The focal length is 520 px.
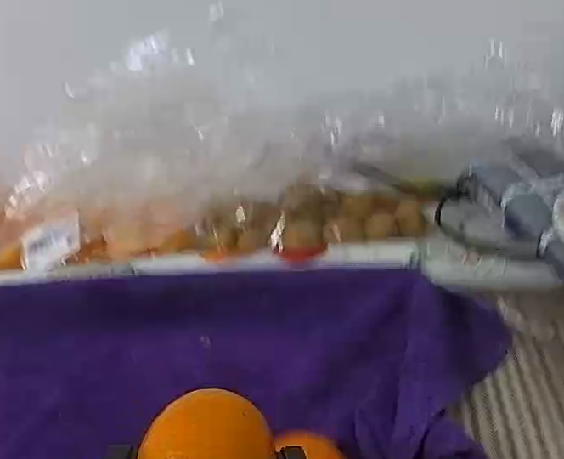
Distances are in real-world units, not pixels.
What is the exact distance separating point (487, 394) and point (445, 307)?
0.049 metres

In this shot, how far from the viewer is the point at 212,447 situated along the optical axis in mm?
97

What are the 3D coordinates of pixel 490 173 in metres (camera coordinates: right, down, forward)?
(0.132, -0.039, 0.314)

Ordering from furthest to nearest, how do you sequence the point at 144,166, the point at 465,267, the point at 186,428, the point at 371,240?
the point at 144,166, the point at 371,240, the point at 465,267, the point at 186,428

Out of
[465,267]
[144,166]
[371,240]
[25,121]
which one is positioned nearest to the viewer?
[465,267]

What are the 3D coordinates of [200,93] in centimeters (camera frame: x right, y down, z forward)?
(-5.5, -9.9, 36.3)

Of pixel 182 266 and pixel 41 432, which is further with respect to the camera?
pixel 182 266

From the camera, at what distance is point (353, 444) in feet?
0.690

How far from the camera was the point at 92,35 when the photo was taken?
403 millimetres

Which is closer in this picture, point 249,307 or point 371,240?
point 249,307

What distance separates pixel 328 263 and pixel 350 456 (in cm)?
11.2

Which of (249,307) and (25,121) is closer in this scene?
(249,307)

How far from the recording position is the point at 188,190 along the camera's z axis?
364mm

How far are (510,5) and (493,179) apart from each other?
18.3 centimetres

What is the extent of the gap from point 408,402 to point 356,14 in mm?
307

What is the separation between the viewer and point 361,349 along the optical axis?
25.1cm

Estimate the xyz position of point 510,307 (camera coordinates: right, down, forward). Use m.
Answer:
(0.138, 0.041, 0.291)

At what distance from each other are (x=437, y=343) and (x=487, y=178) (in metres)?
0.137

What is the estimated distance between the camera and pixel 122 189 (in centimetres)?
38.1

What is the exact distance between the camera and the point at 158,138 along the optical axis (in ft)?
1.251

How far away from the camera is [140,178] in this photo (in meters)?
0.378

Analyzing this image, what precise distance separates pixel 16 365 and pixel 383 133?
0.270 meters

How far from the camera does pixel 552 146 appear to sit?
1.044ft
